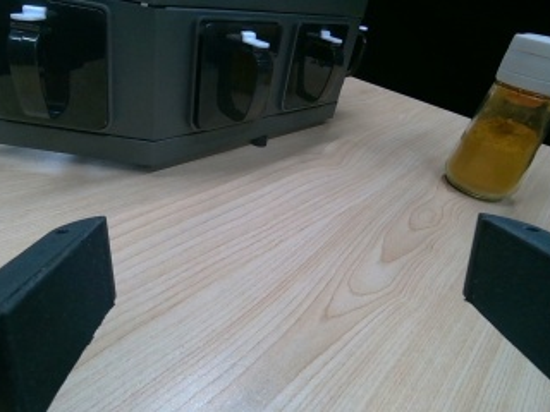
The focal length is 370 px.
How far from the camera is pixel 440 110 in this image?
2.077ft

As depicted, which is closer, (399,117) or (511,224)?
(511,224)

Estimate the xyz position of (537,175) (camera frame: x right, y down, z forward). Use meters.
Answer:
(0.298, -0.034, 0.444)

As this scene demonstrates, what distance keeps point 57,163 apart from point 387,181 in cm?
28.5

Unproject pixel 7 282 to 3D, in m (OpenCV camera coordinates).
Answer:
(-0.046, 0.013, 0.060)

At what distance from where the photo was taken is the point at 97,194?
251 millimetres

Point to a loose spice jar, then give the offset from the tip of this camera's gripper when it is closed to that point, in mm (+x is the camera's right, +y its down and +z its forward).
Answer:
[519, 117], offset (202, -81, 212)

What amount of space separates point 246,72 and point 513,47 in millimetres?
220

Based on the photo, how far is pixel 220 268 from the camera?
0.690 feet

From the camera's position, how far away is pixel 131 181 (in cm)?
27.4

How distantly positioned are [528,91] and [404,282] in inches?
7.97

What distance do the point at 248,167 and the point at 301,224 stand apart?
8.8 cm

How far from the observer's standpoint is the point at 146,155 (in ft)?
0.910

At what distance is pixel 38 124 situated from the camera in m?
0.259

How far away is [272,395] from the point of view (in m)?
0.156

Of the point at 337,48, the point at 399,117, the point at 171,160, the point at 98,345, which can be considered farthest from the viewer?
the point at 399,117

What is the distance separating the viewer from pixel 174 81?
0.260 m

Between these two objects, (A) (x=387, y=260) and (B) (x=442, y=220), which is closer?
(A) (x=387, y=260)
